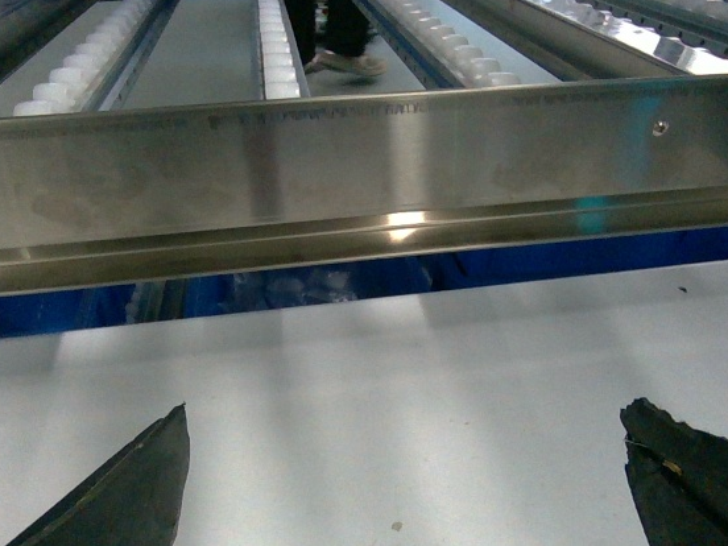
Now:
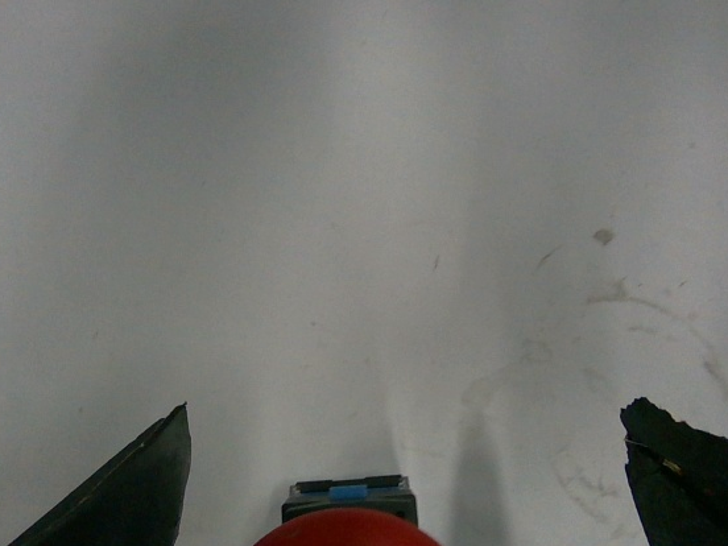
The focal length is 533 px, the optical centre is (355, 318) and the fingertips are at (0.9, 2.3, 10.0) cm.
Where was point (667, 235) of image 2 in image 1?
[428, 514]
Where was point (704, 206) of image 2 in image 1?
[442, 491]
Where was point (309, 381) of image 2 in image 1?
out of view
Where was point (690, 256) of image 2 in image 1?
[443, 522]
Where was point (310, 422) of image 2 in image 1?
out of view
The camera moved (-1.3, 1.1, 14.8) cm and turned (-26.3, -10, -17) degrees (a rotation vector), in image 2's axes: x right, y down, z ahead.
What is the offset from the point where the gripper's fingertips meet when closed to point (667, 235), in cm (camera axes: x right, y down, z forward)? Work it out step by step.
Same point in image 1: (428, 514)
Lens distortion: small
With the camera's turn undone = (428, 514) rotated by (26.3, 10, 17) degrees = (494, 292)
Parallax in x = 494 - 667 = -173 px
Pixels from centre = 494 - 355 = 139 px
Depth = (focal length × move right - pixels from centre × move ahead) / parallax = (533 × (-1.3) - 139 × 14.8) / (-173) = (-692.9 - 2057.2) / (-173) = -2750.1 / (-173) = 15.9 cm
Right of the camera = (x - centre x) × depth / focal length = (667 - 355) × 15.9 / 533 = 9.3 cm
Down from the camera = (y - centre y) × depth / focal length = (235 - 318) × 15.9 / 533 = -2.5 cm
Offset = (right, down, depth) - fingertips = (9.3, -2.5, 15.9) - (0.9, 2.3, 10.0) = (8.4, -4.8, 5.9) cm
Would closing now pinch that exact spot? no
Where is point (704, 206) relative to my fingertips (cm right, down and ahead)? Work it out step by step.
Same point in image 1: (442, 491)
Lens distortion: small
With the camera's turn undone = (442, 491) rotated by (26.3, 10, 17) degrees = (516, 276)
Parallax in x = 516 - 704 = -188 px
Pixels from centre = 516 - 355 = 161 px
Depth = (focal length × move right - pixels from centre × move ahead) / parallax = (533 × (-1.3) - 161 × 14.8) / (-188) = (-692.9 - 2382.8) / (-188) = -3075.7 / (-188) = 16.4 cm
Right of the camera = (x - centre x) × depth / focal length = (704 - 355) × 16.4 / 533 = 10.7 cm
Down from the camera = (y - centre y) × depth / focal length = (206 - 318) × 16.4 / 533 = -3.4 cm
Offset = (right, down, depth) - fingertips = (10.7, -3.4, 16.4) - (0.9, 2.3, 10.0) = (9.8, -5.7, 6.4) cm
Would closing now pinch that exact spot? no
